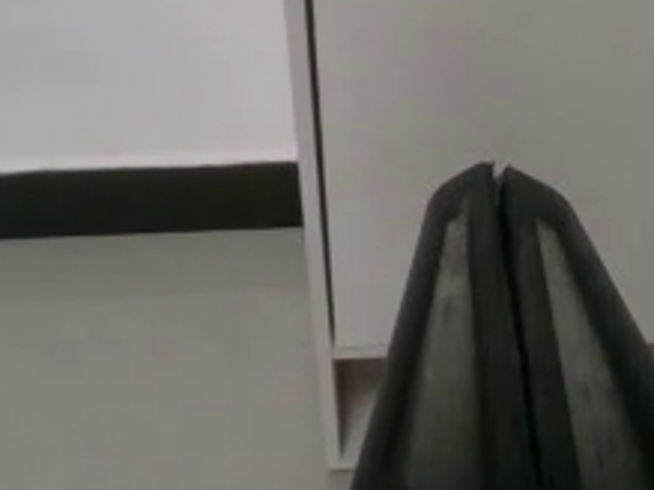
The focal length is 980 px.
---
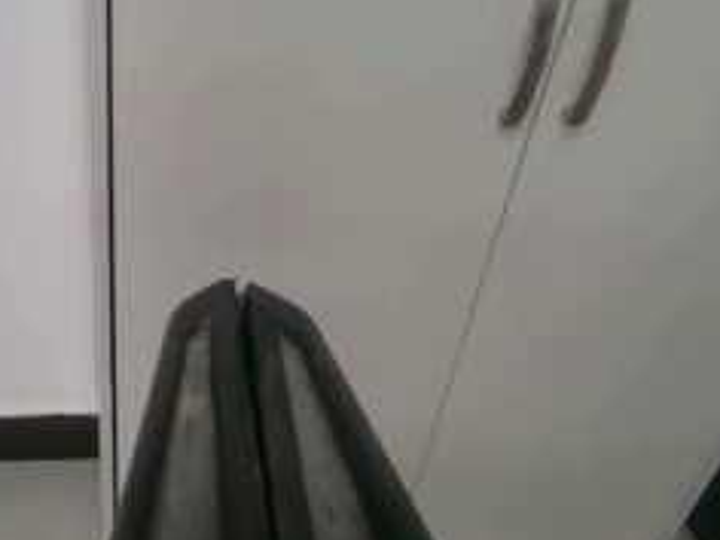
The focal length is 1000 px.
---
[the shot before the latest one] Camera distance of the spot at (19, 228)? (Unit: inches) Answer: approx. 36.4 inches
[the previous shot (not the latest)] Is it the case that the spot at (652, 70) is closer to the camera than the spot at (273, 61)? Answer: yes
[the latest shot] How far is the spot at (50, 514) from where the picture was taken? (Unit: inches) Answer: approx. 42.9 inches
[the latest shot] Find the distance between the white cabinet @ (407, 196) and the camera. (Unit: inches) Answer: approx. 25.6 inches
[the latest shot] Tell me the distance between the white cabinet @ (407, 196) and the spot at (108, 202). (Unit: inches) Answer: approx. 7.4 inches
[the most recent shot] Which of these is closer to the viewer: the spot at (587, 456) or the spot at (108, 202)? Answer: the spot at (108, 202)
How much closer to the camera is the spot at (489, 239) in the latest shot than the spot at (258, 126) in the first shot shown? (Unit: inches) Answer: 6.4 inches
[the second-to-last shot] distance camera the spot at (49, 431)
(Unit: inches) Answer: approx. 31.2 inches
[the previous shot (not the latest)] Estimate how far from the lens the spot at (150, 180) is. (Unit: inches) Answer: approx. 35.0 inches
